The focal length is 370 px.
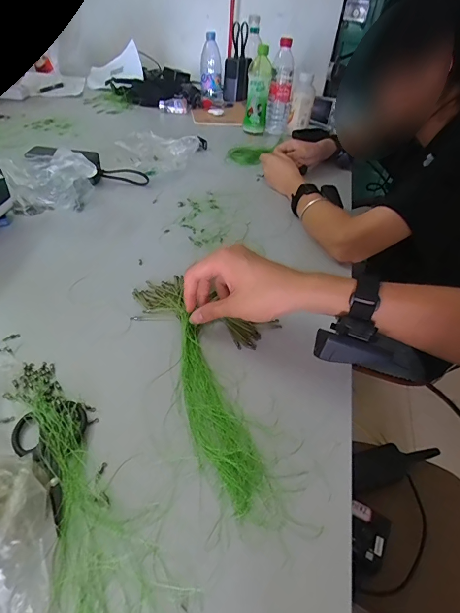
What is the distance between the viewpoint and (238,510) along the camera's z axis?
12.03 inches

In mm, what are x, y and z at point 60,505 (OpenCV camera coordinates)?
(-135, 159, 297)

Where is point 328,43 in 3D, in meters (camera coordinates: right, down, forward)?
(0.527, -1.415, 1.996)

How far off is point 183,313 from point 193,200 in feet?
1.14

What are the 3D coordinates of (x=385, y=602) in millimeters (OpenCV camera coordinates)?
(214, 407, 512)

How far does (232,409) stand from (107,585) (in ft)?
0.57

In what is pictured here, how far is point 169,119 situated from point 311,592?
1.22 meters

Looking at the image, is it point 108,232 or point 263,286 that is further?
point 108,232

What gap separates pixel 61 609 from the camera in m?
0.25

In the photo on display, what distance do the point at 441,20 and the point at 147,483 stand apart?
68.6 centimetres

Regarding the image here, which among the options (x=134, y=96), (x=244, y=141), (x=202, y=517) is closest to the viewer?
(x=202, y=517)

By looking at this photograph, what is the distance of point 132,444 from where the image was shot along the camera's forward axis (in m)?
0.34

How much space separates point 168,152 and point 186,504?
2.355 feet

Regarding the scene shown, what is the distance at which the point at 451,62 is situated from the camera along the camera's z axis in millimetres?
546

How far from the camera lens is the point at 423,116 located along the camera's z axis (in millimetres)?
739

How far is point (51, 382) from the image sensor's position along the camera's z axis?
1.265 feet

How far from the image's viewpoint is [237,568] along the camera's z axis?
0.899 ft

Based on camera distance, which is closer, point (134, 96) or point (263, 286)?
point (263, 286)

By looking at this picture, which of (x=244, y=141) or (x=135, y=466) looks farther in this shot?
(x=244, y=141)

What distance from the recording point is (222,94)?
1.33 meters

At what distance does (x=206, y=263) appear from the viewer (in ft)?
1.34

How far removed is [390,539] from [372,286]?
1.396 feet

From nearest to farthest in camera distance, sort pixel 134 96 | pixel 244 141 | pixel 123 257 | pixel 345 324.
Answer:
pixel 345 324
pixel 123 257
pixel 244 141
pixel 134 96
